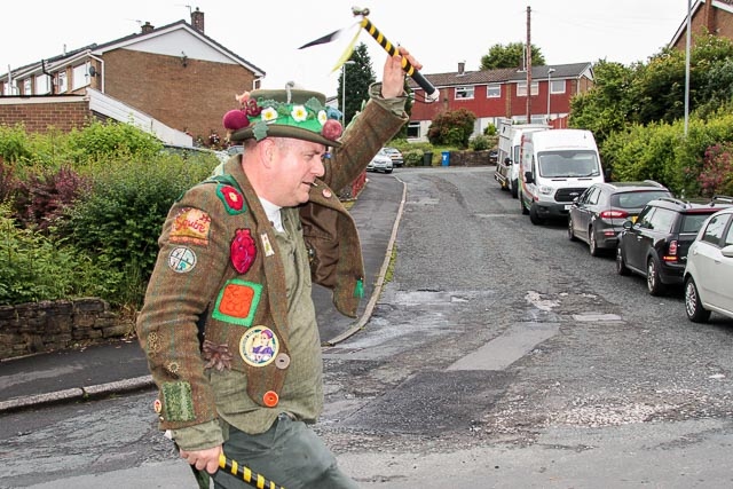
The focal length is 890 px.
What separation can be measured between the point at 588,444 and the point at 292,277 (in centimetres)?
411

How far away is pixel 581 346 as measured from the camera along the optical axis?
1078 centimetres

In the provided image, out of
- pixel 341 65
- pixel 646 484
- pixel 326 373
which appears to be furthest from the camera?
pixel 326 373

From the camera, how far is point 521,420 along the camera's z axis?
287 inches

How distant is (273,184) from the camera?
3.16 m

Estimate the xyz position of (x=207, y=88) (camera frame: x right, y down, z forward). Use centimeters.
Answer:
(-808, -794, 4519)

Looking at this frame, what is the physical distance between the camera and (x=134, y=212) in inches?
467

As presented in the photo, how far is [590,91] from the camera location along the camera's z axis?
42.1 meters

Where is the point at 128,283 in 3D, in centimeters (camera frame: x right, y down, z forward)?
(-312, 51, 1164)

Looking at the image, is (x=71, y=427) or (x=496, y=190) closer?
(x=71, y=427)

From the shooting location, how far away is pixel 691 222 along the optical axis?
47.7 feet

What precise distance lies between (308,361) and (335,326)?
958 cm

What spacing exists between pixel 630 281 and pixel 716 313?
15.5 feet

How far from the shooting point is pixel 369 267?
1834 cm

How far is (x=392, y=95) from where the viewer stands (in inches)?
140

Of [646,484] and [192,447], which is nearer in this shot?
[192,447]

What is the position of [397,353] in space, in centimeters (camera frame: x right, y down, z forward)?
(38, 131, 1064)

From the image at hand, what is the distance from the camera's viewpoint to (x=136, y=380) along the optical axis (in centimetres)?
915

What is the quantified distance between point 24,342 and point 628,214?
44.6ft

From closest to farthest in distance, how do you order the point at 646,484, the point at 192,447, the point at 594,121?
the point at 192,447 → the point at 646,484 → the point at 594,121

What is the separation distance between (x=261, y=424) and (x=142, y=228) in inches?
362

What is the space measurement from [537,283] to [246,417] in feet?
46.1
